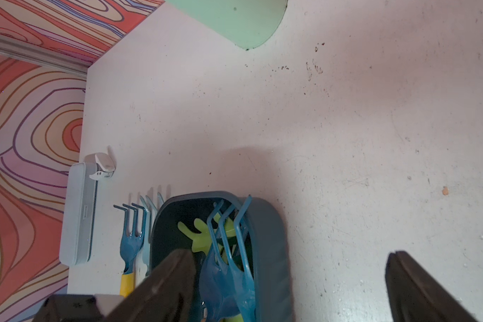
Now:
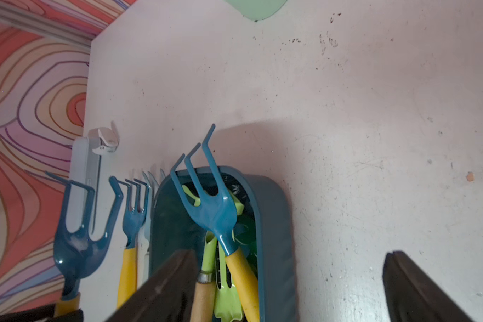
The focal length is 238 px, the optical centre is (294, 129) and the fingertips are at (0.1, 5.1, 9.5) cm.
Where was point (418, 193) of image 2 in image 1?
[401, 208]
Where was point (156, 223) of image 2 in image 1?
[155, 247]
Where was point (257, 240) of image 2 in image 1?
[254, 259]
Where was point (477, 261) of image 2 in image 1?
[456, 269]
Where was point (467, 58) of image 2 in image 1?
[436, 83]
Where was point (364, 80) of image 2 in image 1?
[348, 104]
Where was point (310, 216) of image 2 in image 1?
[303, 233]
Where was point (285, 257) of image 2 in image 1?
[281, 276]
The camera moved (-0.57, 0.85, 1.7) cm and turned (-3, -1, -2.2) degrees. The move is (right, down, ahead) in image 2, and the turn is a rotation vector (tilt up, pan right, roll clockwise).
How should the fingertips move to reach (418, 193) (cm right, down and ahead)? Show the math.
In image 1: (401, 208)
Lens distortion: small
With the camera's turn undone = (401, 208) rotated by (3, 1, 2.2) degrees = (401, 199)
Parallax in x = 401 - 418 = -17 px
Pixels from centre = 401 - 294 = 107 px
Depth = (focal length * move right - pixels from centre * move ahead) / parallax = (238 * (-0.57) - 107 * 1.7) / (-17) = (-135.66 - 181.9) / (-17) = -317.56 / (-17) = 18.7 cm
Right of the camera ≈ 9.8 cm
Down from the camera ≈ 4.7 cm
Offset = (right, down, depth) - fingertips = (9.8, 4.7, 18.7) - (0.1, 5.1, 9.5) = (9.7, -0.4, 9.2) cm
If I closed now, would that point be between the fingertips? no
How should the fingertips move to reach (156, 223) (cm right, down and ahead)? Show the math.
In image 1: (155, 247)
Lens distortion: small
With the camera's turn undone = (155, 247) rotated by (3, 1, 2.2) degrees = (160, 226)
Parallax in x = 160 - 156 = 4 px, too small to triangulate
Depth by eye ≈ 27.7 cm
Right of the camera ≈ -16.0 cm
Down from the camera ≈ 10.2 cm
Offset = (right, down, depth) - fingertips = (-16.0, 10.2, 27.7) - (0.1, 5.1, 9.5) = (-16.1, 5.1, 18.2) cm
If I closed now, would that point be between the fingertips? no
